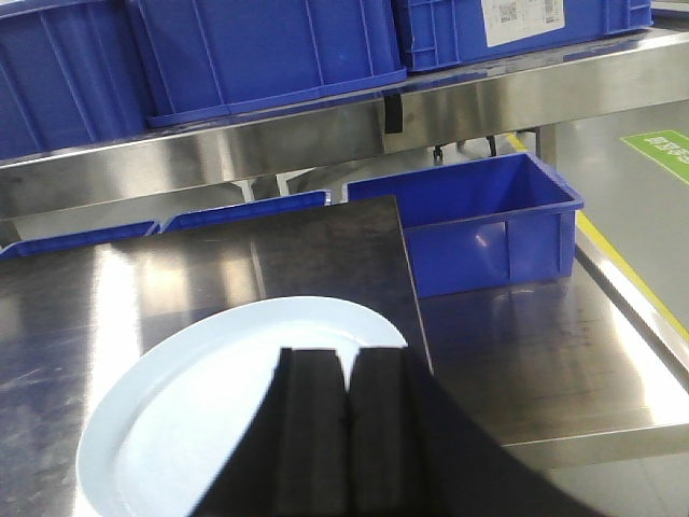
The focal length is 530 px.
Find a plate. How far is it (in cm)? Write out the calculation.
Pixel: (164, 431)
Edge pixels: (86, 497), (340, 299)
Span in the image = √((340 - 86)² + (497 - 299)²) = 322 px
Actual span ≈ 18.4 cm
Distance from the camera = focal length × actual span / span in the image = 530 × 18.4 / 322 = 30.3 cm
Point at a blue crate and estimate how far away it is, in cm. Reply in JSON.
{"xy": [489, 223], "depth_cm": 110.3}
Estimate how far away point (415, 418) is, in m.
0.090
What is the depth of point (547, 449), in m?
0.768
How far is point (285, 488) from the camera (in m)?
0.076
